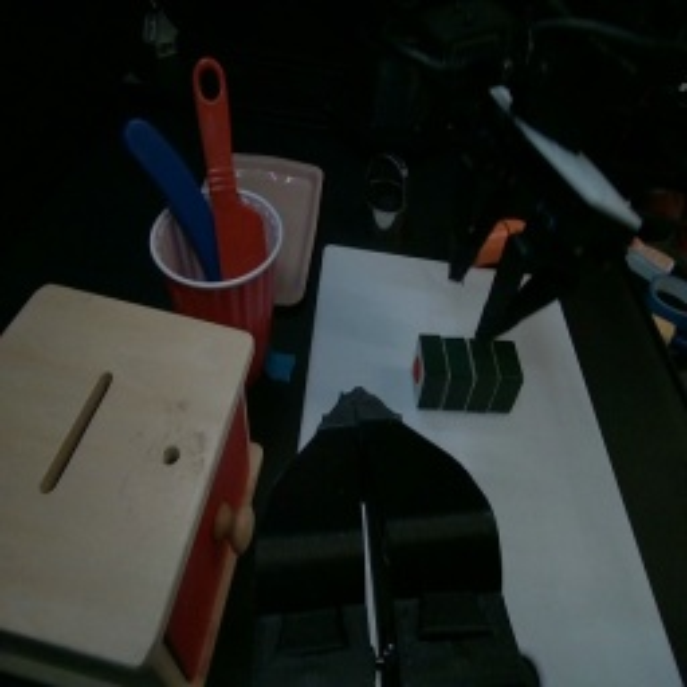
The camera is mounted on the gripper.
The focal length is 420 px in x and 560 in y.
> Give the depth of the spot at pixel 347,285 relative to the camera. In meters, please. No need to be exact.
0.43
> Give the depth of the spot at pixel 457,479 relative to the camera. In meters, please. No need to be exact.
0.09
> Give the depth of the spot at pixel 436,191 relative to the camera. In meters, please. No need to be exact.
0.54
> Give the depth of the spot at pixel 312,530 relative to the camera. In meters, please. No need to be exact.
0.08
